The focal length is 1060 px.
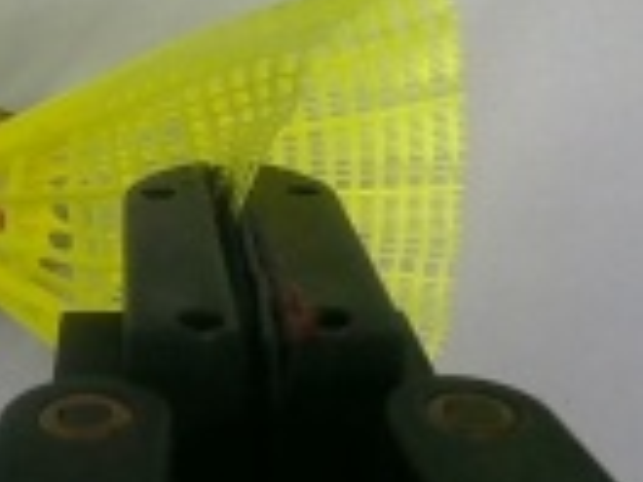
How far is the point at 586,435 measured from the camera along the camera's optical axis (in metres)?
0.18

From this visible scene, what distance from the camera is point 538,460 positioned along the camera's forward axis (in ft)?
0.26

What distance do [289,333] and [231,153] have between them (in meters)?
0.05

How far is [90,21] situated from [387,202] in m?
0.05

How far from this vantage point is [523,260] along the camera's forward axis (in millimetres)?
176

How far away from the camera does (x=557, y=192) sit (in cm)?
17.6

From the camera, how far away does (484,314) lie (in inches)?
6.92

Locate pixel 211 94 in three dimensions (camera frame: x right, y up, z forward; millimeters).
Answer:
(-14, 18, 132)

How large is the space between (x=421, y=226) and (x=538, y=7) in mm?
44

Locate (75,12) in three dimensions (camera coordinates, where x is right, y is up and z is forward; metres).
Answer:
(-0.036, 0.033, 0.153)

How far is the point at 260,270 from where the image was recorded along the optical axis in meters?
0.10

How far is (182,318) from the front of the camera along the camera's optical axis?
0.09 m

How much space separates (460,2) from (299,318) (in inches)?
3.51

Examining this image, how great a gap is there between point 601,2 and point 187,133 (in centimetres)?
7.5

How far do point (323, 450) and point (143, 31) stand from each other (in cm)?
8.6

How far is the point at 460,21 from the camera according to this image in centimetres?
16.8

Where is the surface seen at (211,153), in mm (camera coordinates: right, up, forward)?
(-14, 11, 137)

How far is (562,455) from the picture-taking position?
8.0 cm
